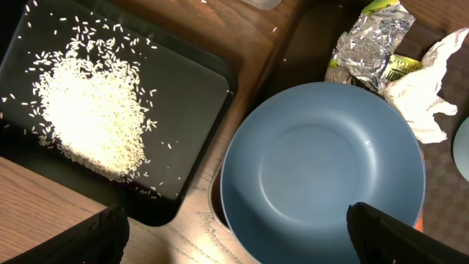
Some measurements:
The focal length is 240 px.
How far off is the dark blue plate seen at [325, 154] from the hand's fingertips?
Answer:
8.2 inches
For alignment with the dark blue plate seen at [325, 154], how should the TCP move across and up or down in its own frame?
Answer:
right: 4.1 inches / down: 2.8 inches
